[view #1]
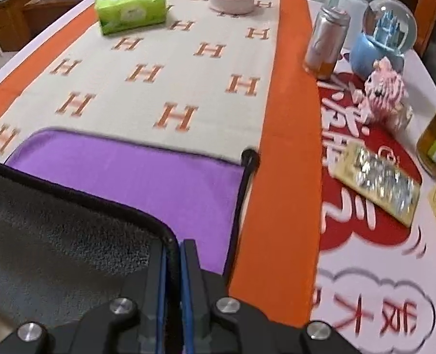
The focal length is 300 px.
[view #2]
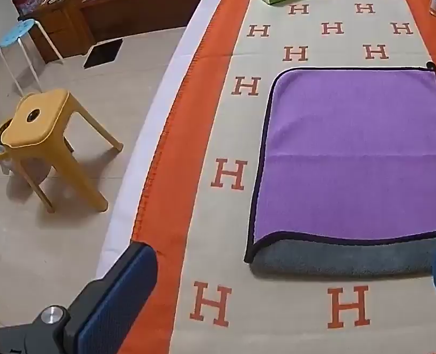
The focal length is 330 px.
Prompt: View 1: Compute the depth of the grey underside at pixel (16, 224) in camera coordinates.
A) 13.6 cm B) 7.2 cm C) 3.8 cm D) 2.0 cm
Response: A)

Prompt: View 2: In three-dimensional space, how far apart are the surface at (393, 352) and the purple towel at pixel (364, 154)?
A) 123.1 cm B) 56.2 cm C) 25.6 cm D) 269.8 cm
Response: C)

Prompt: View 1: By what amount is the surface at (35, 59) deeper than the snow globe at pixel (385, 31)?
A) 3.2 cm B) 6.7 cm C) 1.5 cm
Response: B)

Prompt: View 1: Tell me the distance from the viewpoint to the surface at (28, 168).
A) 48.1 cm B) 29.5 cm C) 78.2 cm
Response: B)

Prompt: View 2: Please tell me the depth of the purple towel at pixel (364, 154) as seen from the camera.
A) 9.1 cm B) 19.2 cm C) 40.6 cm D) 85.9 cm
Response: C)

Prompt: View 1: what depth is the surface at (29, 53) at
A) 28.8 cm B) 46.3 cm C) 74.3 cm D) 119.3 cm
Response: B)

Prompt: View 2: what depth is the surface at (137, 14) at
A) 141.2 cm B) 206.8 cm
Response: B)

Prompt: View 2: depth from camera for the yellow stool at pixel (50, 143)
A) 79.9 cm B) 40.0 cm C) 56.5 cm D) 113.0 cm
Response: D)

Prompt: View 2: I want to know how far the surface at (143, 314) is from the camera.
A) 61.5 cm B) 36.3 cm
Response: B)

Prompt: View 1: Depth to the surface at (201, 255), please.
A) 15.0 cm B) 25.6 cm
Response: B)

